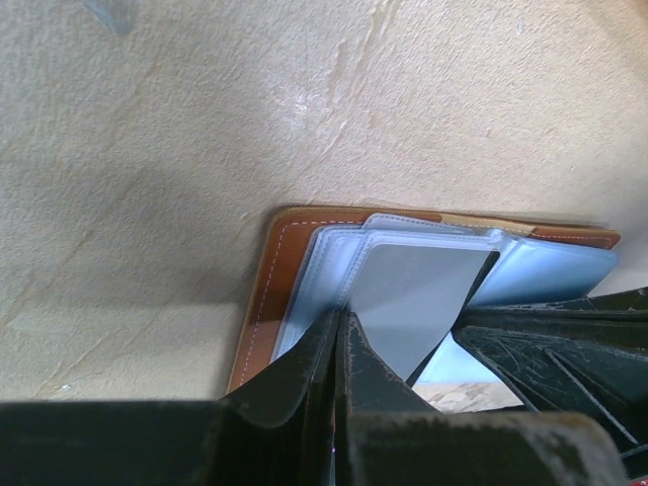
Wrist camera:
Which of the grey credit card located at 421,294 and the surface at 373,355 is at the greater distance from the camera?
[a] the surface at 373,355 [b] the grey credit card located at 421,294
b
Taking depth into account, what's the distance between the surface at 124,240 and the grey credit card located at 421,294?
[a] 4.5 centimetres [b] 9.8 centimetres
b
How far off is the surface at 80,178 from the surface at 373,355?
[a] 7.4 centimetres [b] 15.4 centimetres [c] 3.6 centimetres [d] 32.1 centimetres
a
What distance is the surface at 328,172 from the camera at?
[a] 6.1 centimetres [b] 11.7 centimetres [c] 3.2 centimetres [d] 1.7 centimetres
b
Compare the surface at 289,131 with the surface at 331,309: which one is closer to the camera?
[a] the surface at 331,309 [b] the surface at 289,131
b
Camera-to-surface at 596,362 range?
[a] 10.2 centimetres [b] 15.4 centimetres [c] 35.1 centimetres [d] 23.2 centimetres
b
